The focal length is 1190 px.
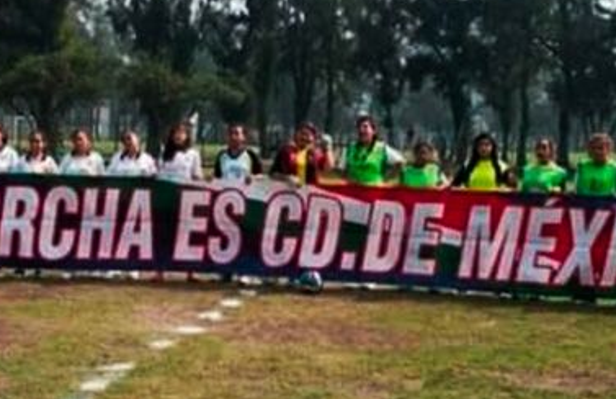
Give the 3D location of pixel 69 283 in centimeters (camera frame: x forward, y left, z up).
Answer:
(1313, 261, -92)

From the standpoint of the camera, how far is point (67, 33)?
56.6m

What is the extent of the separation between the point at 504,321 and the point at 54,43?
47991 millimetres

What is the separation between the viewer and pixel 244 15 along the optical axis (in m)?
60.1

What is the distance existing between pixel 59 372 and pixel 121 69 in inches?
1868

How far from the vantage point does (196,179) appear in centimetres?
1373

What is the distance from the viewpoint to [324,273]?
1305 centimetres

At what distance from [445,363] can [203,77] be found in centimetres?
4777

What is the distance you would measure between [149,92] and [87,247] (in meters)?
40.6

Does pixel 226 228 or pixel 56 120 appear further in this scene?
pixel 56 120

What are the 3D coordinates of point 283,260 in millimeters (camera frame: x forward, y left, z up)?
(13164, 270, -676)

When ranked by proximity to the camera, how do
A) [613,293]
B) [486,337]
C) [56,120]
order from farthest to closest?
[56,120] → [613,293] → [486,337]

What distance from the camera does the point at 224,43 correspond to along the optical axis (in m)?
60.6

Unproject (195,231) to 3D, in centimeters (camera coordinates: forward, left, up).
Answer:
(1340, 126, -36)

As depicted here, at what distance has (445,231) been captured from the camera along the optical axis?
1282 centimetres

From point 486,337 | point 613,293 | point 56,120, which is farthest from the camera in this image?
point 56,120

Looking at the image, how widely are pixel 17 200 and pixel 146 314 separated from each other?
348cm

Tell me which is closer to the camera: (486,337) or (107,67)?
(486,337)

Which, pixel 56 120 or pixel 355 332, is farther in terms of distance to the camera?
pixel 56 120

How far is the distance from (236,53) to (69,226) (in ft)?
156

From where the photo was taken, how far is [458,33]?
5685 cm

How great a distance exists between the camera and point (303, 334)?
10.0 meters

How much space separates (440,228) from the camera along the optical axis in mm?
12825
